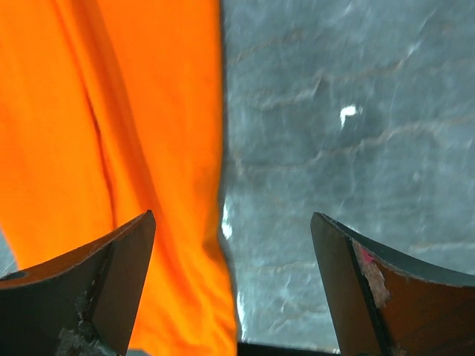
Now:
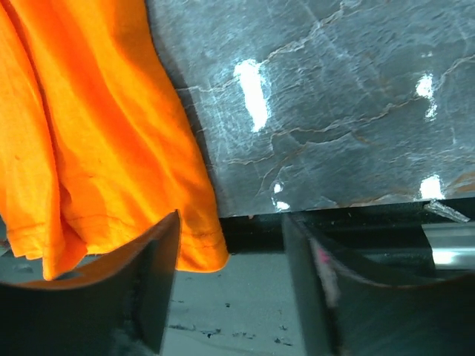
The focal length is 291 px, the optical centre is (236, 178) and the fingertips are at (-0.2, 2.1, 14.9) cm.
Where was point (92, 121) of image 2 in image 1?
[161, 275]
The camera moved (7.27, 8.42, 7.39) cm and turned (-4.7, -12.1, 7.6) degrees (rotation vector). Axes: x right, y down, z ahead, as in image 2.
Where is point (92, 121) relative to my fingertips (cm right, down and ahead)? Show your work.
In image 1: (161, 275)
Lens distortion: small
Without the rotation = (161, 275) rotated by (4.7, 12.1, -7.6) degrees = (236, 252)
Shift in x = 236 - 92 = 144 px
Pixels from centre = 236 - 236 = 0 px
Depth = (focal length · move right - pixels from centre · move ahead) / shift = (291 · 7.27 - 0 · 7.39) / 144 = (2115.57 - 0) / 144 = 2115.57 / 144 = 14.7 cm
Right of the camera = (x - centre x) · depth / focal length = (92 - 236) · 14.7 / 291 = -7.3 cm
Down from the camera = (y - centre y) · depth / focal length = (121 - 178) · 14.7 / 291 = -2.9 cm
From the fingertips = (right, down, depth) - fingertips = (-7.3, -2.9, 14.7) - (-0.2, 2.1, 14.9) = (-7.1, -5.0, -0.2) cm
Would closing now pinch that exact spot? no
